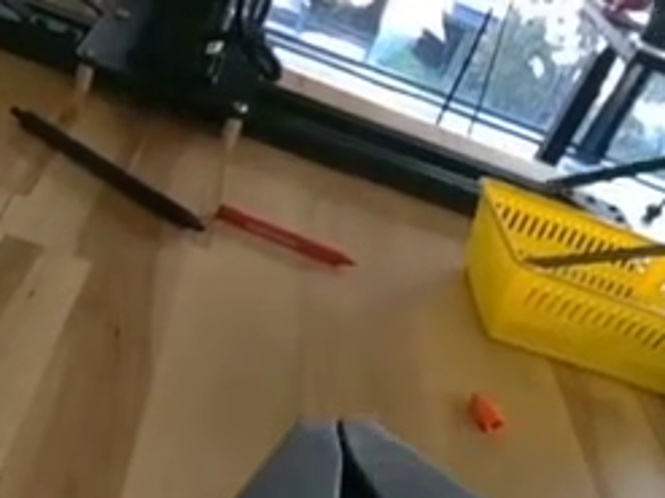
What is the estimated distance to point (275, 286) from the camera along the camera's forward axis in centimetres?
47.1

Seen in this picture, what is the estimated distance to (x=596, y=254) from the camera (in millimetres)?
583

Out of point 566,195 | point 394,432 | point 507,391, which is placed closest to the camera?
point 394,432

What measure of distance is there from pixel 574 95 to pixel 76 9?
83.94 inches

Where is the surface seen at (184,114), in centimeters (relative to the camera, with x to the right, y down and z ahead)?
(-10.4, -9.4, 61.2)

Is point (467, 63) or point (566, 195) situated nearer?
point (566, 195)

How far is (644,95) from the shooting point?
11.390 ft

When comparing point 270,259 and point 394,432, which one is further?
point 270,259

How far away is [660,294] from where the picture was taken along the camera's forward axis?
1.963ft

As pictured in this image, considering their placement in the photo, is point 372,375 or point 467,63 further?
point 467,63

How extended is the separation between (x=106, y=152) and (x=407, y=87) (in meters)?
3.165

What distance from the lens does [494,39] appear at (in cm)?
348.2

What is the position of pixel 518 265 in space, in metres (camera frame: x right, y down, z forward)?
(0.100, 0.009, 0.486)

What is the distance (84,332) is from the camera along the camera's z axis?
0.375m

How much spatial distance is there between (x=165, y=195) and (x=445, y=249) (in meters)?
0.196

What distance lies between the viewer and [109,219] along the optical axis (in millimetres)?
461

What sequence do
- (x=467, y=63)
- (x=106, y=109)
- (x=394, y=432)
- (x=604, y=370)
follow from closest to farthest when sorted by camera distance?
(x=394, y=432) < (x=604, y=370) < (x=106, y=109) < (x=467, y=63)

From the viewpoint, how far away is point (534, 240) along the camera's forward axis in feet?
1.935

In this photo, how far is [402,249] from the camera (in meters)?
0.570

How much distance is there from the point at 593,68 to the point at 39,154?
7.463 ft

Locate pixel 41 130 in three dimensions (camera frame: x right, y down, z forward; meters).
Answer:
(-0.171, -0.069, 0.505)

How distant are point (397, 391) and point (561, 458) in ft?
0.291

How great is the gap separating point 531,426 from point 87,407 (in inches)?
9.12
